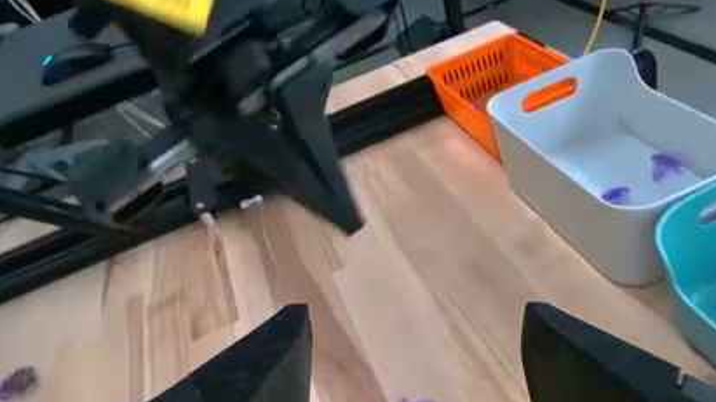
Checking: how far is the surface at x=424, y=2 from my camera right now? 3.210 m
Compare the depth of the surface at x=279, y=394 and the surface at x=133, y=385; which is closer to the camera? the surface at x=279, y=394
How far apart are the surface at x=133, y=385 and the surface at x=556, y=394 in real space, point to point? 0.443 m
If you measured straight from the surface at x=560, y=79 to the surface at x=424, y=2 with a ruler, what would you get? 2.892 m
Give the 3D distance separating the surface at x=263, y=25 and the surface at x=279, y=394. 0.197 m
Depth estimate for the surface at x=560, y=79, please. 0.504 m
